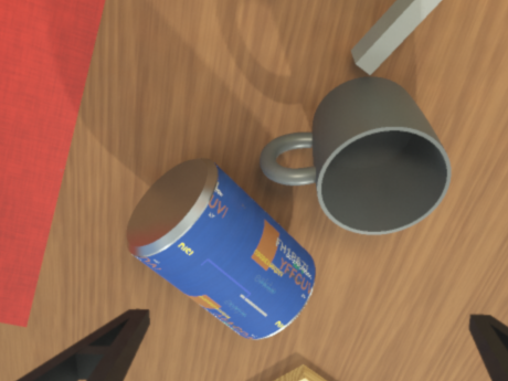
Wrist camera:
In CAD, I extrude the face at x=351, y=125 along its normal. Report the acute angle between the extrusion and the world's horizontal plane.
about 1°

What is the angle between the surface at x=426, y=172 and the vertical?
about 3°

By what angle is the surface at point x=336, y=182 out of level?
about 86°

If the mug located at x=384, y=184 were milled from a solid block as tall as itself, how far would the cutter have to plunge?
about 6 cm

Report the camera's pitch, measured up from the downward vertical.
about 38°

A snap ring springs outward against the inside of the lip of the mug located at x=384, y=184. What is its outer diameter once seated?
about 7 cm

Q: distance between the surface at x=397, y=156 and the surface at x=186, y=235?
about 15 cm

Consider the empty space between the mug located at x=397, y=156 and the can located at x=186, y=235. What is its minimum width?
about 2 cm

